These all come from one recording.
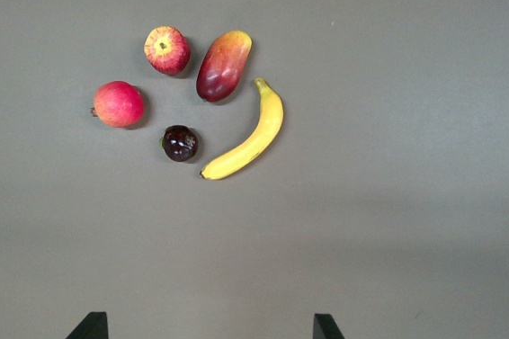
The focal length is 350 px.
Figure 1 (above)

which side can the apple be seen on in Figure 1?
left
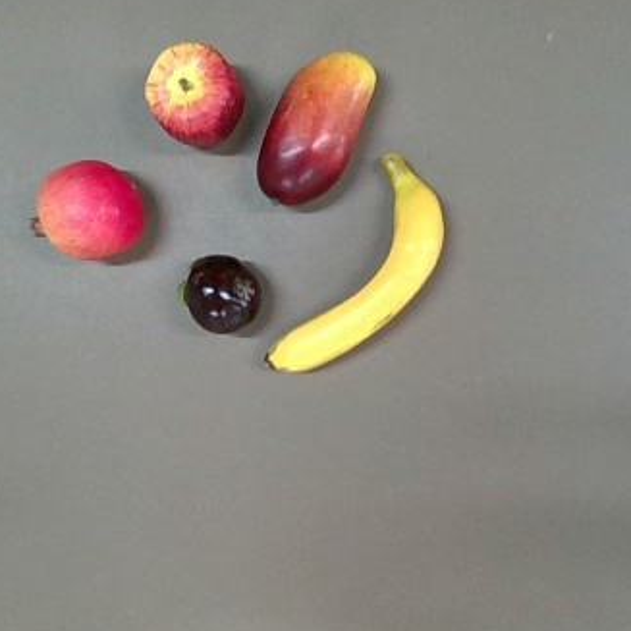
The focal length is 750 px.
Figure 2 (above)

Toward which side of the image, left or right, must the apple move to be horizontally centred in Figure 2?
right
